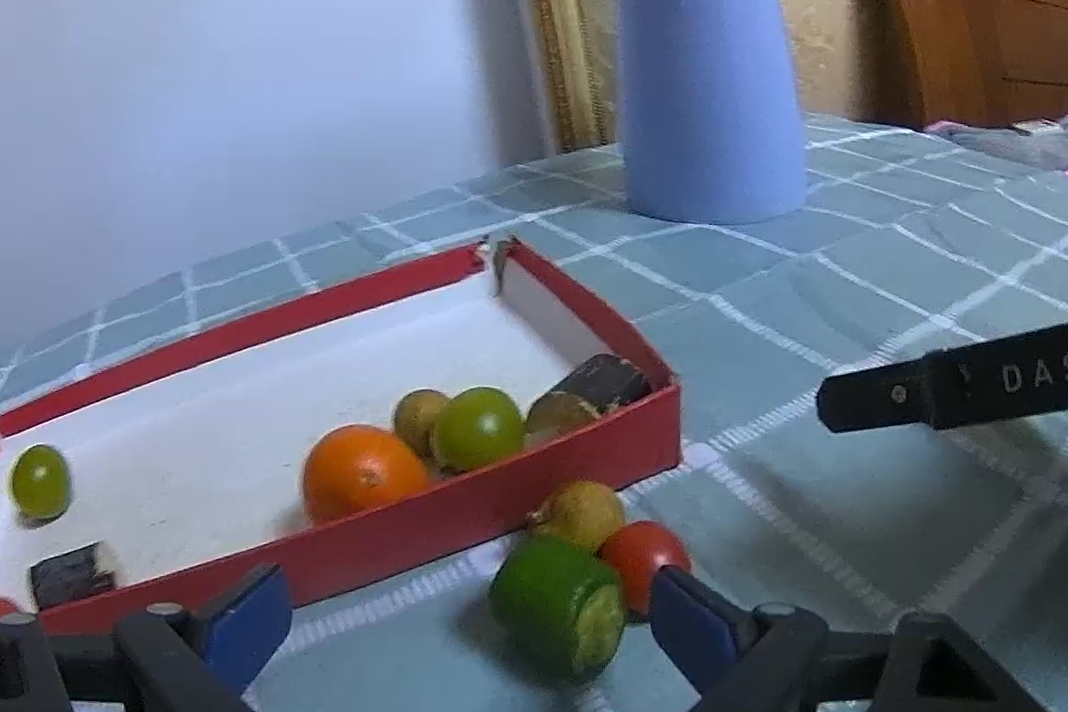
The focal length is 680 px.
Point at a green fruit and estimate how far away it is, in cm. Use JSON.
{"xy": [477, 430], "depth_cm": 23.2}
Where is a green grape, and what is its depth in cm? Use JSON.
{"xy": [42, 476], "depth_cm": 26.3}
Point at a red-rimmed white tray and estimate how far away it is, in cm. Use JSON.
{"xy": [183, 447], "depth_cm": 30.7}
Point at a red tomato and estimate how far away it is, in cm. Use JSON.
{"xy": [644, 546], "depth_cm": 17.9}
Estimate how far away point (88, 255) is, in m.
1.007
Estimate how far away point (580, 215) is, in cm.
50.0
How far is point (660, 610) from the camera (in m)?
0.132
